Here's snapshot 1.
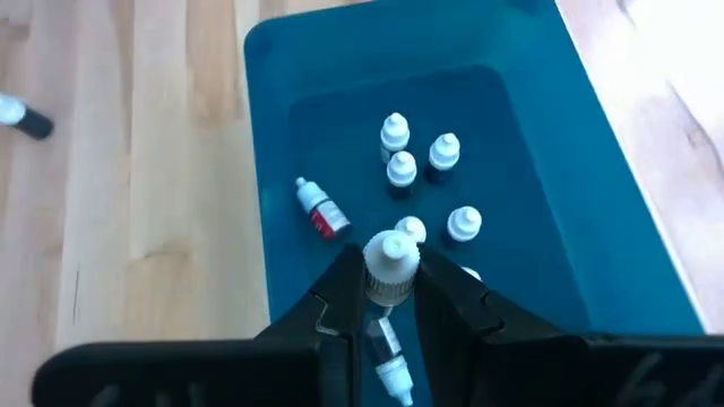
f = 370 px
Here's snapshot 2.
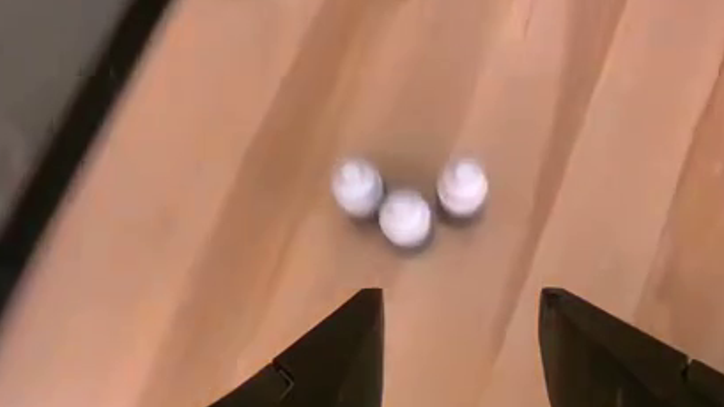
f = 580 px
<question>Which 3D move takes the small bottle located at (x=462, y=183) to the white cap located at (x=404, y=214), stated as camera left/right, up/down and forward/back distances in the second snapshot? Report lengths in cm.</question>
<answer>left by 1.9 cm; down by 1.0 cm; forward by 0.5 cm</answer>
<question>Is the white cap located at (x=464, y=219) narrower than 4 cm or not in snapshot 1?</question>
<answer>yep</answer>
